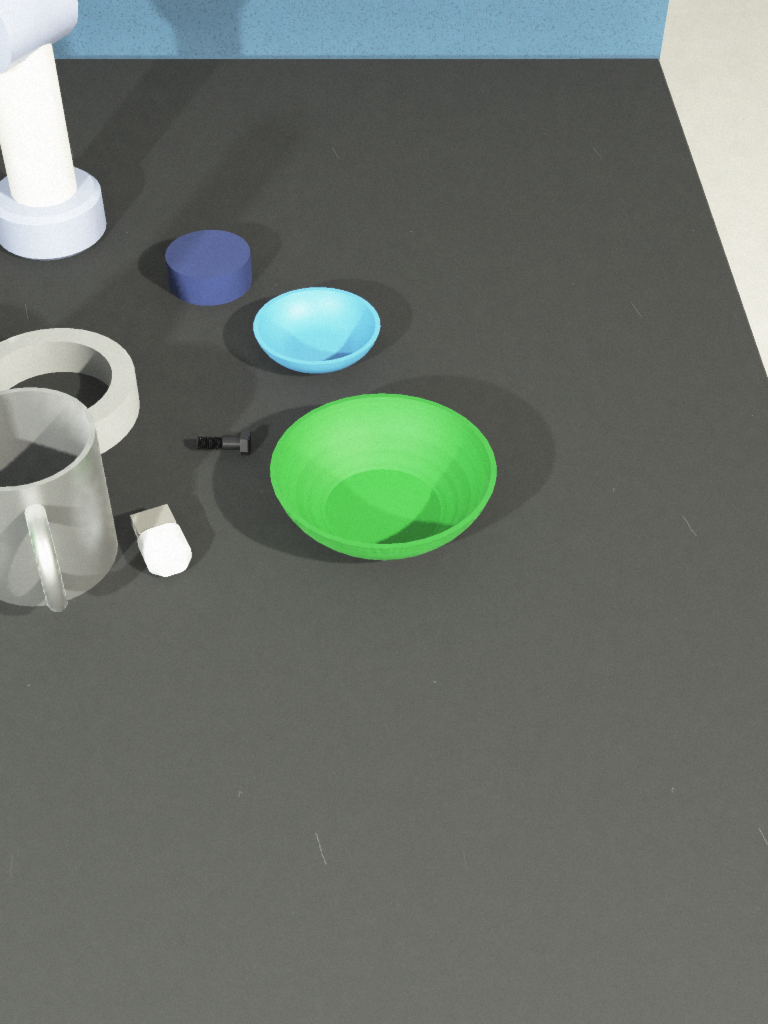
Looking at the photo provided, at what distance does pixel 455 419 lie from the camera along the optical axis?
0.760m

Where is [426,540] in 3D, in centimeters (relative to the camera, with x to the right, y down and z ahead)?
(2.2, 1.5, 69.0)

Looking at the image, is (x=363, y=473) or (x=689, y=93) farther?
(x=689, y=93)

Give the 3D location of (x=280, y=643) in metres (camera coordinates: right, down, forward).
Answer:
(-0.053, 0.068, 0.688)

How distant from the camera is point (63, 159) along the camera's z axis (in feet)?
2.956

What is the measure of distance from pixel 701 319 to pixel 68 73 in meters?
0.582

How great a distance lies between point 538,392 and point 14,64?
384mm

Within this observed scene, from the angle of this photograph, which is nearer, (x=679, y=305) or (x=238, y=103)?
(x=679, y=305)

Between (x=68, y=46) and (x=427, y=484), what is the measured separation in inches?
25.37

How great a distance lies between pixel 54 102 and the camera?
0.873m

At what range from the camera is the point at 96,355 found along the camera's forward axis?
32.41 inches

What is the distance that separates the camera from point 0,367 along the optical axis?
81.6cm

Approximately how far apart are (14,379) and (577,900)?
0.471 meters

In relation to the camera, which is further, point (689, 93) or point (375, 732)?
point (689, 93)

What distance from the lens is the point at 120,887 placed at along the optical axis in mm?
590

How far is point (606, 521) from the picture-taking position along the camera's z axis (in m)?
0.752

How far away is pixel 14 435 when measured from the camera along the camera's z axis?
0.717m
